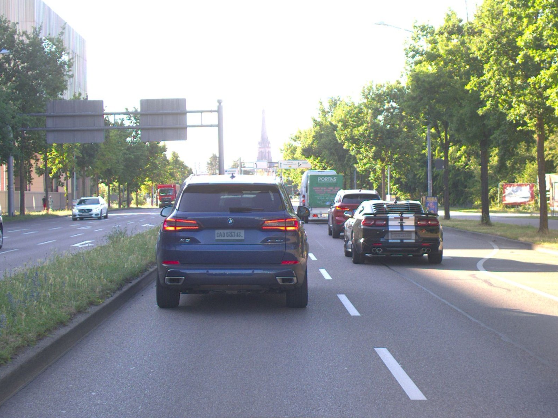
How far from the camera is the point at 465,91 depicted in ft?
154

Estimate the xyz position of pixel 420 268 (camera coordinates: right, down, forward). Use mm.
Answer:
(2828, 1188, 23910)

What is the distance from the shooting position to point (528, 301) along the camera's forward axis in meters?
16.7

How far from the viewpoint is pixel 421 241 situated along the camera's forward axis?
938 inches

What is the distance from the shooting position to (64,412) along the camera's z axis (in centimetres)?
837

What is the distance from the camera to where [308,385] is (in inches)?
379

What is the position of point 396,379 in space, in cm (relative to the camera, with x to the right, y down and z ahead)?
(96, 139, 981)

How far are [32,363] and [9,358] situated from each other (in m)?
0.26

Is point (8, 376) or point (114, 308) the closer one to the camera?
point (8, 376)

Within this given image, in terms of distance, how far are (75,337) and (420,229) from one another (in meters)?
13.2

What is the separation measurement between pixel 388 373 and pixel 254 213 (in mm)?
4509

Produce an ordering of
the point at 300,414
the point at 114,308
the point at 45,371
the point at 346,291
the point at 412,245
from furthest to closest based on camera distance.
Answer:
the point at 412,245 → the point at 346,291 → the point at 114,308 → the point at 45,371 → the point at 300,414

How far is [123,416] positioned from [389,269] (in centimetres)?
1574

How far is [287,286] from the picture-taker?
14247 mm

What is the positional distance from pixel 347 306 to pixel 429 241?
8112 millimetres

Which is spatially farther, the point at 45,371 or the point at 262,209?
the point at 262,209

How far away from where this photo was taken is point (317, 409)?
8508mm

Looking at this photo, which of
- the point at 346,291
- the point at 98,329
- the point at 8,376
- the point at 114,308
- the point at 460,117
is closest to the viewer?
the point at 8,376

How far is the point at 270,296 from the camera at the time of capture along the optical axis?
14730mm

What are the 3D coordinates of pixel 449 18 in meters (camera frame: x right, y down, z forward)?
(6.77, -7.54, 47.57)

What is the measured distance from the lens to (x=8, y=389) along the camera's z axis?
8.63 metres

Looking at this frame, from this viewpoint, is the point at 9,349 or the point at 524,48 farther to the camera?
the point at 524,48

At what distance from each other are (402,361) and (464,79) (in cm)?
3923
